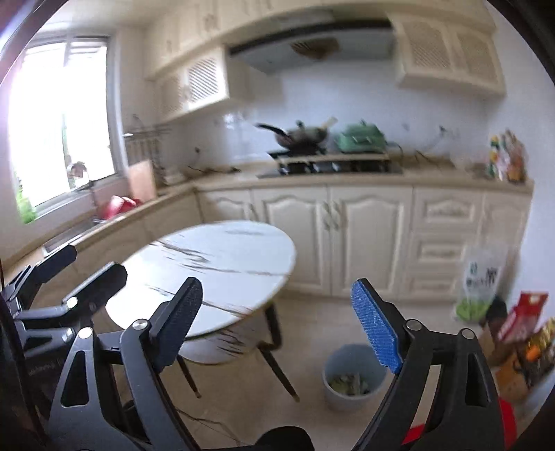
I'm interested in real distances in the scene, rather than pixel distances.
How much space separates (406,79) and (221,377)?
1.820m

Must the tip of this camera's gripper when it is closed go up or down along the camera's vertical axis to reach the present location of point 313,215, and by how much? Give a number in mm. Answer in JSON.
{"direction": "up", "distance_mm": 75}

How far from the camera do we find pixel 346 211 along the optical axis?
3.080 ft

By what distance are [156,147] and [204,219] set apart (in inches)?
30.39

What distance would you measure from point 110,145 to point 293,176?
53.31 inches

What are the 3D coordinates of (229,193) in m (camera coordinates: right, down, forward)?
(-0.249, -0.164, 1.126)

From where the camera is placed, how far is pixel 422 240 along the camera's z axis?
2.763 ft

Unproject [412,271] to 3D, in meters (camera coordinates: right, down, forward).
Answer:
(0.699, 0.245, 0.919)

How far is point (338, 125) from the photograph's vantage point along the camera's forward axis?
1278 mm

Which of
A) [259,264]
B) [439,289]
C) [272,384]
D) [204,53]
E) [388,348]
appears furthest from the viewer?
[204,53]

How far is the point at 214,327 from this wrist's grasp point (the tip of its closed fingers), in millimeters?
262

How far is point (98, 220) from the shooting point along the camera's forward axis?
0.932 m

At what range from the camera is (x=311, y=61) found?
3.617 ft

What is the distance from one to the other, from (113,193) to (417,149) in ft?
6.575

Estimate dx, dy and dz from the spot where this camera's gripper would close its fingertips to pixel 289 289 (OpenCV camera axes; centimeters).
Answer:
(7.9, 36.2, 112.1)

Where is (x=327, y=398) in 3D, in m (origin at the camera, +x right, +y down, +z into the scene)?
(0.191, 0.644, 0.580)

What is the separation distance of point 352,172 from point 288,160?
1.084 feet

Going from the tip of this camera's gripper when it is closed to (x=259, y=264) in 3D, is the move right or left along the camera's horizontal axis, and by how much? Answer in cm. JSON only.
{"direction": "left", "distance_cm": 3.8}

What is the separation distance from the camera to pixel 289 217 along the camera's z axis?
1056 millimetres

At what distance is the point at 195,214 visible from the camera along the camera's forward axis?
4.047ft

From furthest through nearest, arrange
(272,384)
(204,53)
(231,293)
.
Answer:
(204,53), (272,384), (231,293)

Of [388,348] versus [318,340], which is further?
[318,340]

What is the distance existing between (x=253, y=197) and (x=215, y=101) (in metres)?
0.728

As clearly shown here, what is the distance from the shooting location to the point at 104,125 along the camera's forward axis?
107.0cm

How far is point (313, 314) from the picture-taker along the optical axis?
1139mm

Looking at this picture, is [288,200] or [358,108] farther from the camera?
[358,108]
